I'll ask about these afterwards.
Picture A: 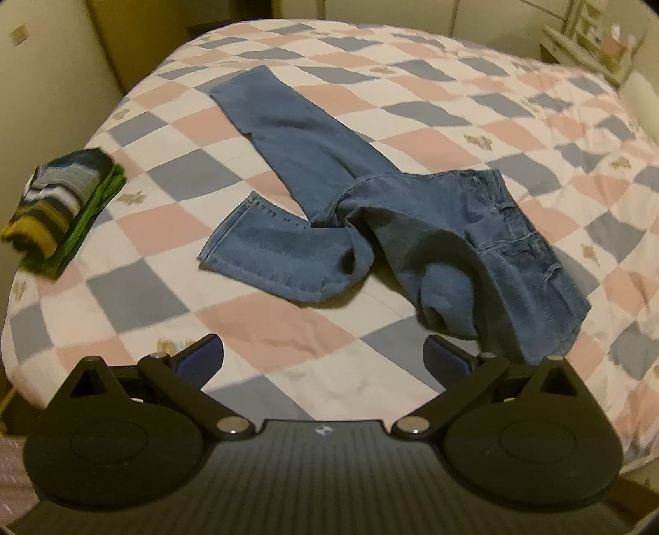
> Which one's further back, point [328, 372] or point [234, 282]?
point [234, 282]
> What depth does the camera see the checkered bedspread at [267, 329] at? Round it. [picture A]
0.40 m
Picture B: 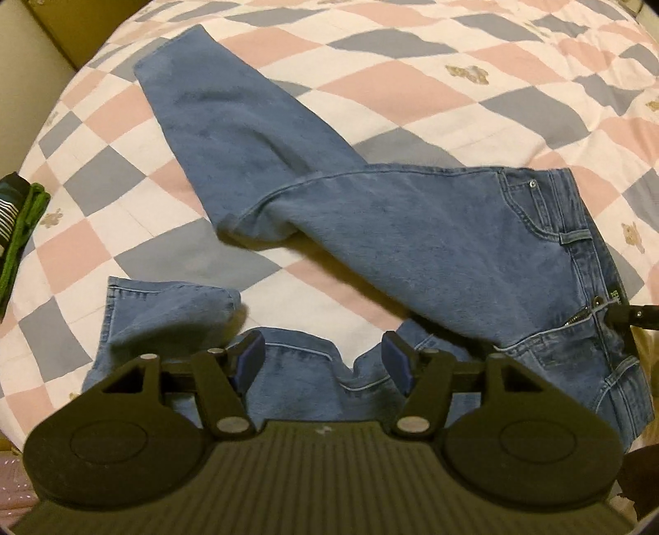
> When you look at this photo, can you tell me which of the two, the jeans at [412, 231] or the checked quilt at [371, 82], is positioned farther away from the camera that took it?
the checked quilt
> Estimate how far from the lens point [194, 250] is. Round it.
0.32 m
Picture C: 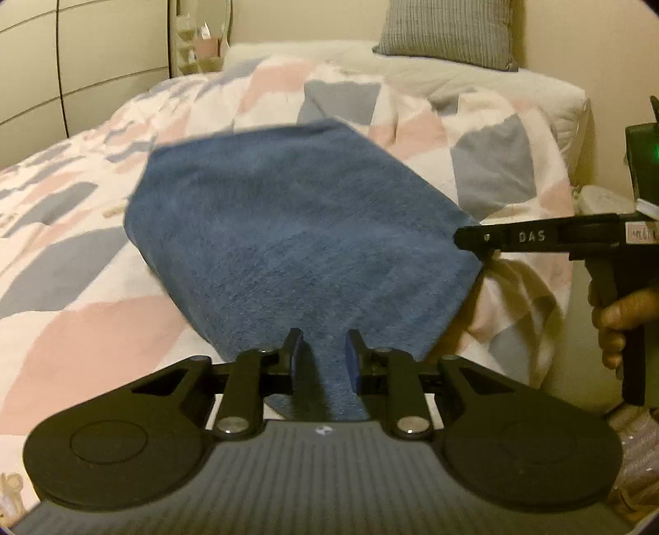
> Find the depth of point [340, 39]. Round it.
0.90 m
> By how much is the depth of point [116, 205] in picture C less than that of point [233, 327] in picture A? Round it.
0.08 m
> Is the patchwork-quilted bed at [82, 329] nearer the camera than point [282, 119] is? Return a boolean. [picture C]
true
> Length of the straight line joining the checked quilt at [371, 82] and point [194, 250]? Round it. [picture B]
0.32 m
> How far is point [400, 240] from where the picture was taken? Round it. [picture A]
0.38 m
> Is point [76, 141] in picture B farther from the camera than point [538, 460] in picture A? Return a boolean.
true
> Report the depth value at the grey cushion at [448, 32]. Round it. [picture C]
0.58 m
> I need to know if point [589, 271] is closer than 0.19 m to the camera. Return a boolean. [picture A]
false
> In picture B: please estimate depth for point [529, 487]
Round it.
0.04 m
